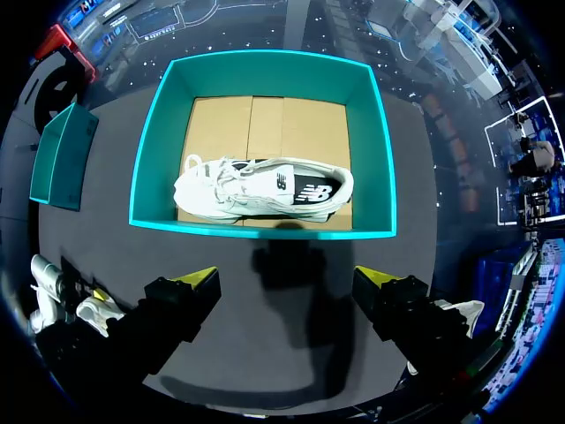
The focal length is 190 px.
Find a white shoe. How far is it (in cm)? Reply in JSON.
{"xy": [260, 190], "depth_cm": 24.7}
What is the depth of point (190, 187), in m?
0.271
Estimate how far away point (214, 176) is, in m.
0.258
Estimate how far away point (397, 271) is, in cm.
35.8
